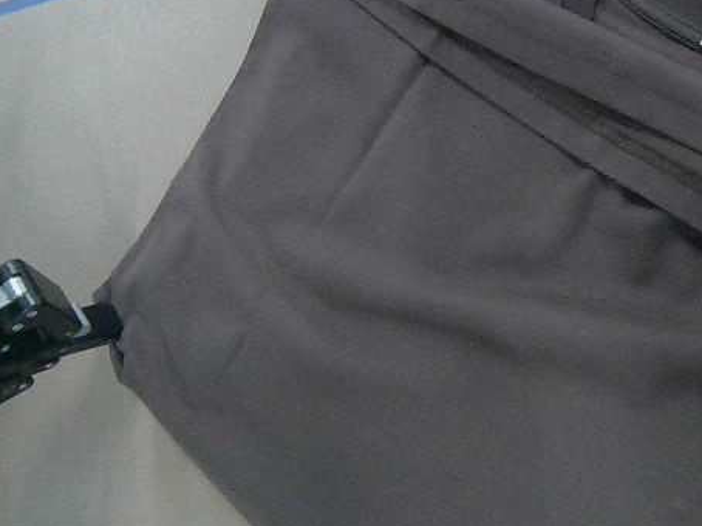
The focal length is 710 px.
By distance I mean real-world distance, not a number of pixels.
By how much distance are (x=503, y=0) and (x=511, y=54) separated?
1.12 inches

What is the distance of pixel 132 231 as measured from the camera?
0.46 m

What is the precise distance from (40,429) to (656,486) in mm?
371

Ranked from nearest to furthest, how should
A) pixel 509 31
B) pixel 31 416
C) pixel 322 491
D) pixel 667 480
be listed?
1. pixel 667 480
2. pixel 509 31
3. pixel 322 491
4. pixel 31 416

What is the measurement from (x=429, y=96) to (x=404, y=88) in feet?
0.05

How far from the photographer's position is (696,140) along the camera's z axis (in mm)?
300

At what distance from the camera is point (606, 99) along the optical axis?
12.60 inches

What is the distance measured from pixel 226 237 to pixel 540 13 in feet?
0.69

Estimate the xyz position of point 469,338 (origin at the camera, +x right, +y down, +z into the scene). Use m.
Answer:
(0.057, 0.036, 0.344)

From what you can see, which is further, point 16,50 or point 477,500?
point 16,50

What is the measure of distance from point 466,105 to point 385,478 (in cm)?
19.0

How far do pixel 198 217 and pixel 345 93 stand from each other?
115mm

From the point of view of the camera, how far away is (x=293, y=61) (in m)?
0.41

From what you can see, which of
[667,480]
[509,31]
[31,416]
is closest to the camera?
[667,480]

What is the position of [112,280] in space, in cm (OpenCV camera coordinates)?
(-14.7, 1.1, 45.7)

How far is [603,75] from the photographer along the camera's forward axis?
12.64 inches

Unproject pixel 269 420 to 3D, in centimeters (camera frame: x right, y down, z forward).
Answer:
(-4.3, 8.4, 39.4)

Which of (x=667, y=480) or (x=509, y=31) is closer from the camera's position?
(x=667, y=480)

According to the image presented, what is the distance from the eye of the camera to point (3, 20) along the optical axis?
21.02 inches

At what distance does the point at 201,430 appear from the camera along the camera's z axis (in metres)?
0.41

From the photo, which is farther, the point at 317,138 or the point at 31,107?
the point at 31,107

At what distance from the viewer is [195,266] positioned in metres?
0.43

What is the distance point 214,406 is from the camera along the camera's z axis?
0.41 m
